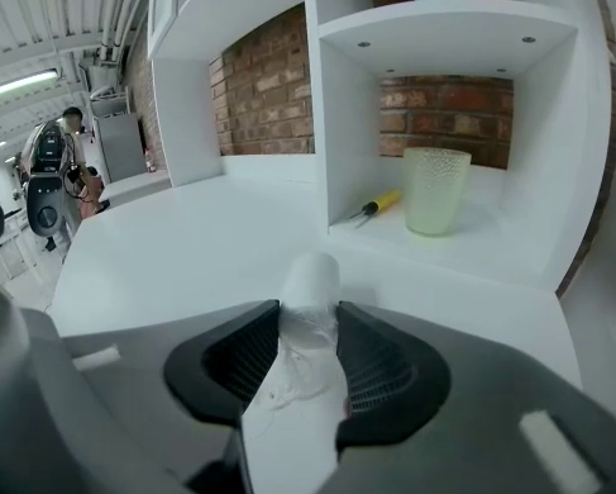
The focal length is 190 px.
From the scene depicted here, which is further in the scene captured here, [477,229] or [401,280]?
[477,229]

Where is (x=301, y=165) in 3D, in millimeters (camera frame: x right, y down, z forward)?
(-19, -234, 520)

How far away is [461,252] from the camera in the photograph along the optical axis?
193mm

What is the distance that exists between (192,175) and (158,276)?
0.667 meters

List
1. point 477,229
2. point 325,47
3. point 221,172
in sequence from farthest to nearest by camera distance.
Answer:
point 221,172, point 477,229, point 325,47

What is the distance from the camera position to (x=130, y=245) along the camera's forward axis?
0.288 metres

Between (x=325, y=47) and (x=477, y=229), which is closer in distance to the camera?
(x=325, y=47)

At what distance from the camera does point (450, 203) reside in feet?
0.615

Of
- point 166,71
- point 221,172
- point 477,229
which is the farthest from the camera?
point 221,172

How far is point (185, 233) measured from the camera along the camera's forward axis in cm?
31.3

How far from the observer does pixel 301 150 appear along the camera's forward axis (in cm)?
59.7

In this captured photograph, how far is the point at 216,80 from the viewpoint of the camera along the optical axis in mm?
657

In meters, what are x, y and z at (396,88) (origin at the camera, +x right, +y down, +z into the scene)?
(0.216, -0.373, 0.342)

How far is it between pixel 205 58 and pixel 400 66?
81.1cm

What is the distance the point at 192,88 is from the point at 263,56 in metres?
0.330

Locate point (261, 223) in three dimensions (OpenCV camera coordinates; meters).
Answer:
(-0.080, -0.039, 0.320)

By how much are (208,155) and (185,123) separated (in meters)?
0.167

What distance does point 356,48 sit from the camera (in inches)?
6.28

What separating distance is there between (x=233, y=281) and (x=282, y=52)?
702 mm

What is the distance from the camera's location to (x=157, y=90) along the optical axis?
1.504 ft

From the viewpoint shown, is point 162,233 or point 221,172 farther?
point 221,172

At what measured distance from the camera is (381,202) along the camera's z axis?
292 mm
